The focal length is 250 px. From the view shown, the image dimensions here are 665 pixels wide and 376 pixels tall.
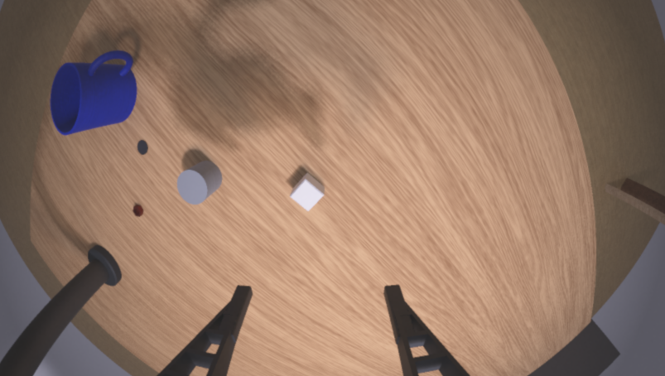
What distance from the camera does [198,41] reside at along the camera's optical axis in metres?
0.229

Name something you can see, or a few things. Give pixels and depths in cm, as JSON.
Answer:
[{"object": "coin", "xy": [142, 147], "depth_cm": 26.7}, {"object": "mug", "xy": [98, 94], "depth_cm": 17.5}, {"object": "block", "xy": [307, 192], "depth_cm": 26.4}, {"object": "nut", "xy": [137, 210], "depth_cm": 30.0}, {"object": "cylinder", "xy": [199, 182], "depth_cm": 24.3}]

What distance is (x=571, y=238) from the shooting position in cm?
33.1

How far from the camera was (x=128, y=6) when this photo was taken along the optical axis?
0.651ft

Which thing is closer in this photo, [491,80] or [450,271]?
[491,80]

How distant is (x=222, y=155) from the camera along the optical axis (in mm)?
276

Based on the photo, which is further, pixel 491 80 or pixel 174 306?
pixel 174 306

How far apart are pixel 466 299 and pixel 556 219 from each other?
220mm

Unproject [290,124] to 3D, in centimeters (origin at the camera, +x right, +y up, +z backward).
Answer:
(-4.6, 7.0, -26.6)

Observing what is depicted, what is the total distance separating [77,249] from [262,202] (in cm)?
50.0

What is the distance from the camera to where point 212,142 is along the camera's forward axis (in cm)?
27.1

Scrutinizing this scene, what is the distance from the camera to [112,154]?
0.270 metres

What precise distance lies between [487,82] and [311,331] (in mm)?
457

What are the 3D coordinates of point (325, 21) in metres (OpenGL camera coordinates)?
(-0.007, 0.181, -0.228)

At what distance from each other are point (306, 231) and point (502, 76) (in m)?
0.324

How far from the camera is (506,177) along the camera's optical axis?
28.8cm

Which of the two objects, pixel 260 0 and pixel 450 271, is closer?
pixel 260 0

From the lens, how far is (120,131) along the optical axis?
0.260 metres
